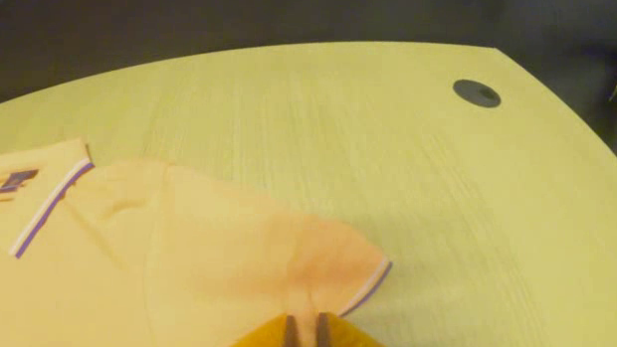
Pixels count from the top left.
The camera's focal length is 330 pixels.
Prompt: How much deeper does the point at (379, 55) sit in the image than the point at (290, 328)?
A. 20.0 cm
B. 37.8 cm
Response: A. 20.0 cm

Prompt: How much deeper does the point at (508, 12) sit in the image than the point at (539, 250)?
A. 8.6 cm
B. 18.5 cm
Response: B. 18.5 cm

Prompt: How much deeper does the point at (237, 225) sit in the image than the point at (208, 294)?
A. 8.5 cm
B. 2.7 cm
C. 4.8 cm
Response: B. 2.7 cm

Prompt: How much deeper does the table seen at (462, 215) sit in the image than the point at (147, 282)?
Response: 2.3 cm

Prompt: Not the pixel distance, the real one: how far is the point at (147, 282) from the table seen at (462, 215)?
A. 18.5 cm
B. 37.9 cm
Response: A. 18.5 cm

